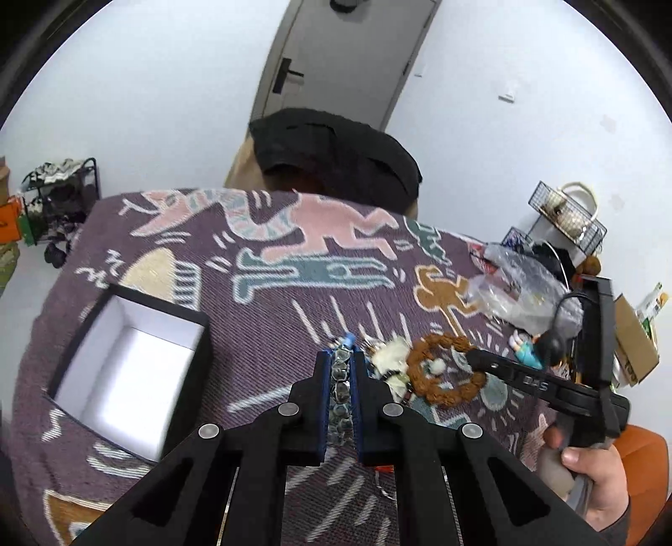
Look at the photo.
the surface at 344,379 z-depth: 11.5 cm
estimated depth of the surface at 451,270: 48.4 cm
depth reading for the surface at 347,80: 119.7 cm
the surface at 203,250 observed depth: 30.4 cm
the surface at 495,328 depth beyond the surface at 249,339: 15.5 cm
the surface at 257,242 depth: 34.8 cm
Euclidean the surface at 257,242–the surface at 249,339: 16.1 cm
